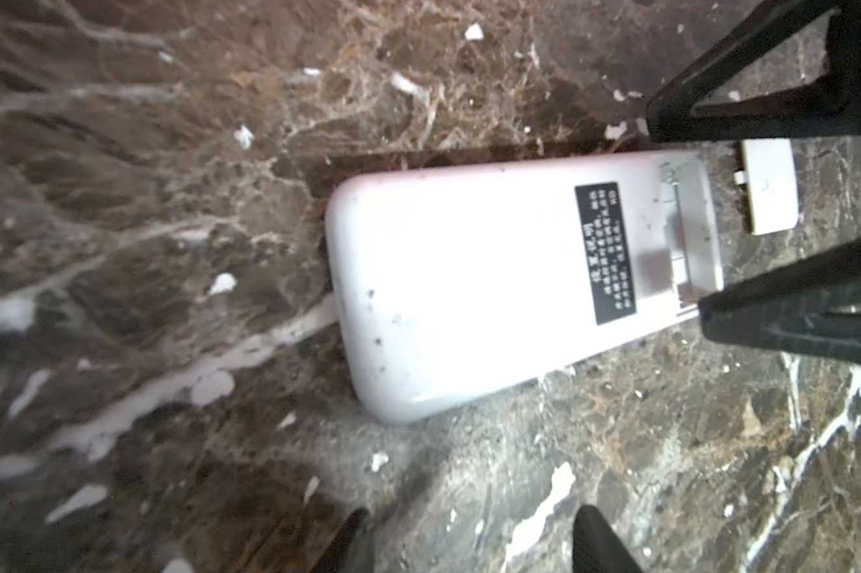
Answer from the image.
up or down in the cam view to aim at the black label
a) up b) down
a
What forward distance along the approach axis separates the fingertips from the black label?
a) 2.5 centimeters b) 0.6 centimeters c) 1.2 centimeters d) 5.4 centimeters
d
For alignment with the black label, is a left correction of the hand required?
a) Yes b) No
b
